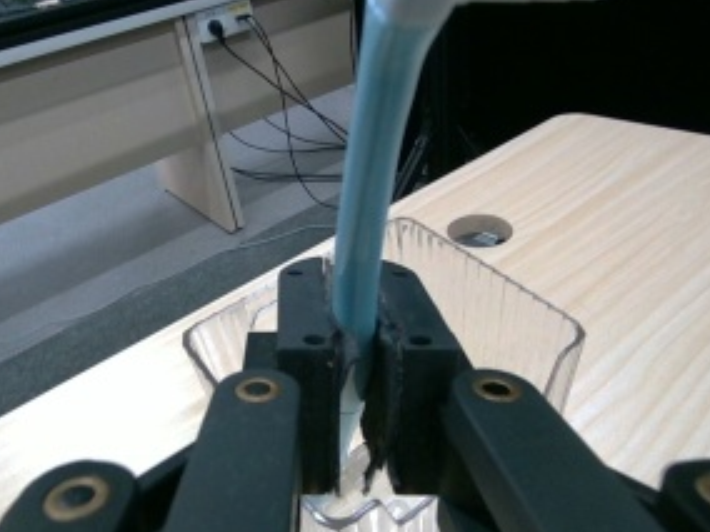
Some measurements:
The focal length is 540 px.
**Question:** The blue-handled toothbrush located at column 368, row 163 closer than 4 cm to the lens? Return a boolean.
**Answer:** false

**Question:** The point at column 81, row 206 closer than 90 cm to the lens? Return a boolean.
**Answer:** false

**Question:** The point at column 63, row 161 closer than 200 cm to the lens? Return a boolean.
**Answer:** true

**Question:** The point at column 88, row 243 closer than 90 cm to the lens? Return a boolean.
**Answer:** false

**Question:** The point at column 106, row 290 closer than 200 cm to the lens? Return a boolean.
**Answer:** true

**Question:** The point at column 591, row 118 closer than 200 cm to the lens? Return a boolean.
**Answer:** true

